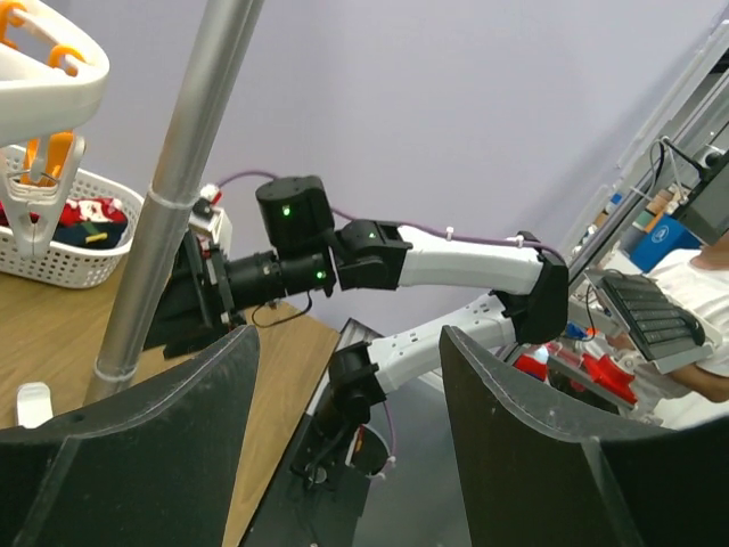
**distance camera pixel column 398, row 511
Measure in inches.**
About 24.2 inches

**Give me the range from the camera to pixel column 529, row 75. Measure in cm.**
About 76.9 centimetres

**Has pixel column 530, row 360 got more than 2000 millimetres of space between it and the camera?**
No

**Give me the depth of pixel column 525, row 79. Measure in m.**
About 0.771 metres

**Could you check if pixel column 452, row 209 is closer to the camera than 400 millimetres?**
No

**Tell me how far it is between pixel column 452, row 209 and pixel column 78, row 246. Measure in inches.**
About 24.8 inches

